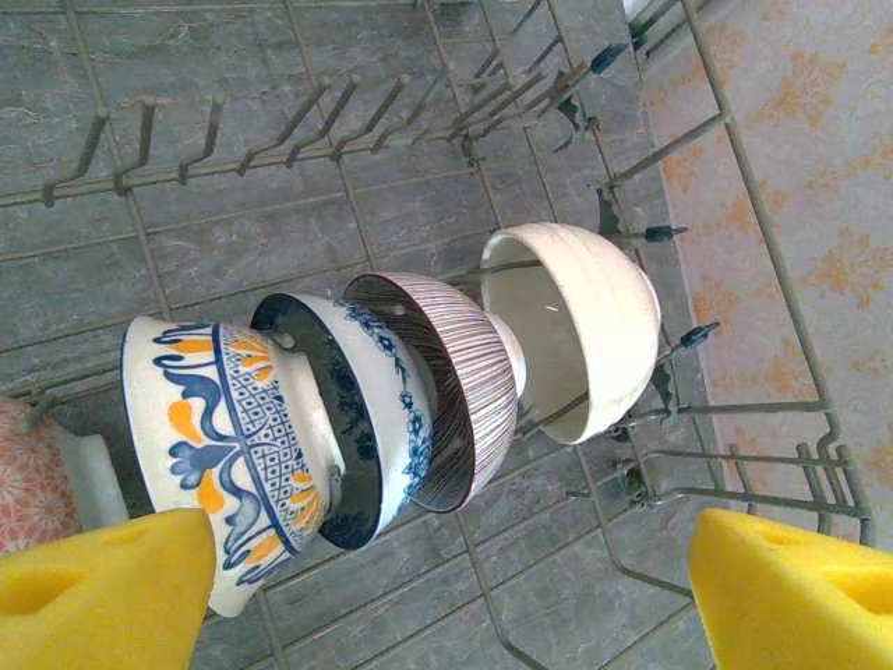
If the image were flipped top to bottom before planning, on which side, right or left, would the cream bowl @ (593, 321) appear?
=> Right.
After a quarter turn to the left, which edge would the cream bowl @ (593, 321) be closer to, the top or bottom?
=> Top.
Would pulling the blue-and-orange patterned bowl @ (225, 447) to the right bring it closer to the centre of the photo?
=> Yes.
